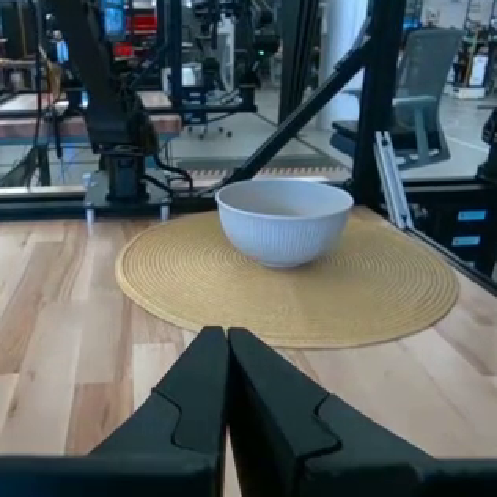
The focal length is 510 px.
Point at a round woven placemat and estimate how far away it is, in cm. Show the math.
Position in the image: (368, 294)
Edge pixels: (116, 276), (456, 284)
Apparent span = √((456 - 116)² + (284 - 276)²) = 340 px
Physical span ≈ 36.4 cm
Depth = focal length × physical span / apparent span = 510 × 36.4 / 340 = 54.6 cm
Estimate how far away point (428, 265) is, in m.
0.58
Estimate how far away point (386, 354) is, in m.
0.42
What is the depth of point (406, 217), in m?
0.70
